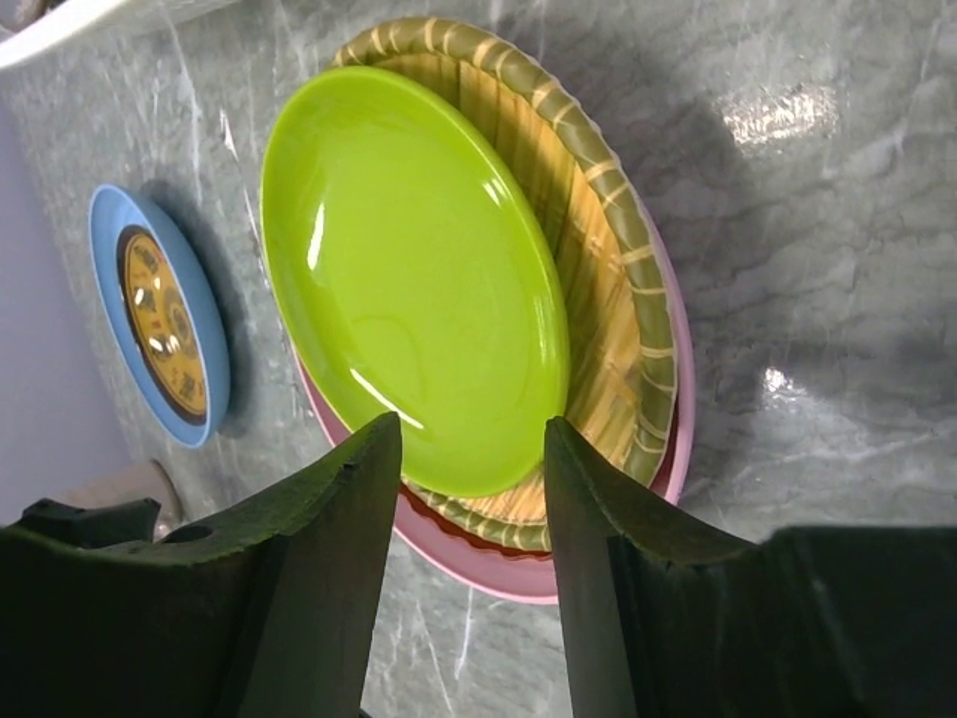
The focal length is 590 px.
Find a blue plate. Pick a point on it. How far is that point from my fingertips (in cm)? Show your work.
Where the fingertips would meet: pixel (469, 429), depth ~ 14.9 cm
Blue plate: pixel (111, 217), depth ~ 42.7 cm
Ahead = object depth - fingertip depth = 42.7 - 14.9 = 27.8 cm
Right of the fingertips ~ -27.3 cm
Down from the fingertips ~ -12.0 cm
Straight-line distance = sqrt(ahead**2 + right**2 + down**2) = sqrt(27.8**2 + (-27.3)**2 + (-12.0)**2) = 40.8 cm
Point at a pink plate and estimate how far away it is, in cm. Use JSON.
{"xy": [524, 579], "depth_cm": 21.6}
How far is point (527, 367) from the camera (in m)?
0.17
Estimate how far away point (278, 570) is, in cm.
6.8
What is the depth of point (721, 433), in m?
0.17
